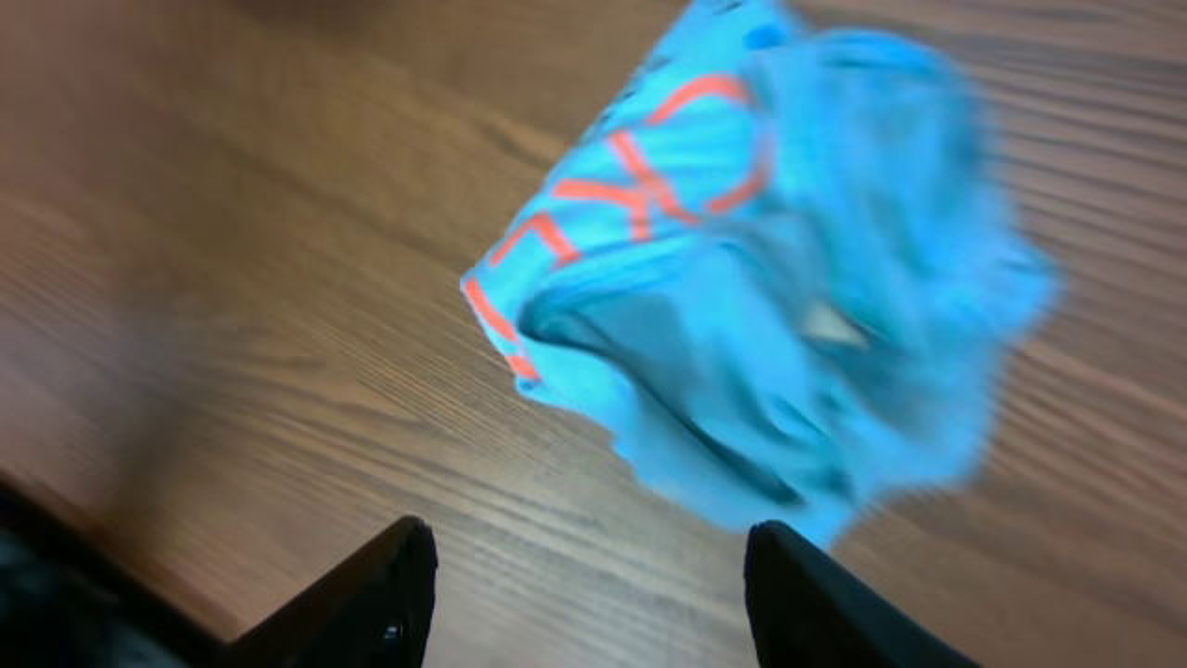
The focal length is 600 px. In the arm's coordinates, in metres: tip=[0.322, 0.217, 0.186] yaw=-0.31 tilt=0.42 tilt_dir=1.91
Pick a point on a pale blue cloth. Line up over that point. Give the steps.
Pale blue cloth: at (776, 342)
Where the gripper would land: (695, 371)
Offset right in the image: about 0.034 m
Offset up in the image: about 0.014 m
Image right, in the arm's axes = (cos(yaw), sin(yaw)) = (cos(-0.31), sin(-0.31)) = (0.952, -0.305)
Image up, in the arm's axes = (-sin(yaw), cos(yaw)) = (0.305, 0.952)
Move = offset right * image right + offset up * image up = 0.034 * (0.952, -0.305) + 0.014 * (0.305, 0.952) = (0.037, 0.003) m
Goal = tip + move = (0.322, 0.217) + (0.037, 0.003) = (0.359, 0.220) m
Distance to move = sqrt(0.037^2 + 0.003^2) = 0.037 m
Already lined up (within 0.02 m)? 0.037 >= 0.02, so no
